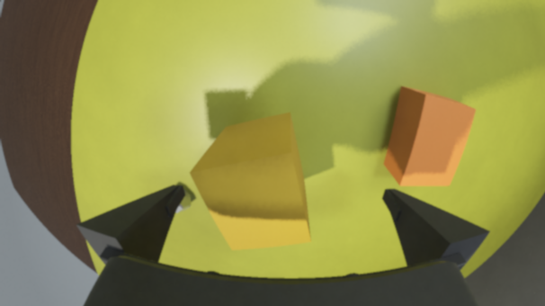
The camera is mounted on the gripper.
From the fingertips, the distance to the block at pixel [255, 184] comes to 1.9 cm.
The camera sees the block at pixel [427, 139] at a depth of 10.7 cm.
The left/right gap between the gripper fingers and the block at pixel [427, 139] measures 8.9 cm to the right.
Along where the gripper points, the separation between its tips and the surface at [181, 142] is 5.3 cm.
